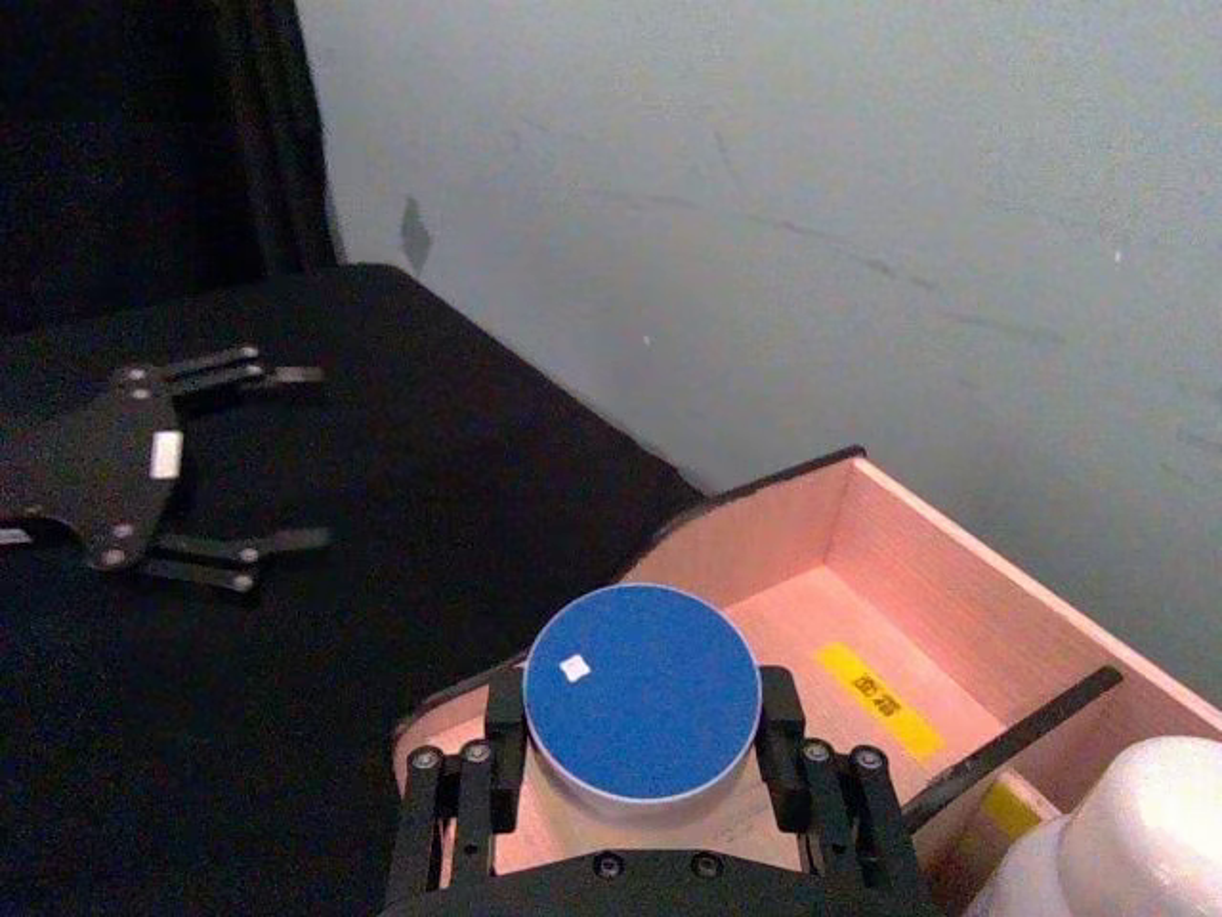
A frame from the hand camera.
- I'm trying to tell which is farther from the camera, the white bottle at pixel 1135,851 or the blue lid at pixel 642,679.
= blue lid
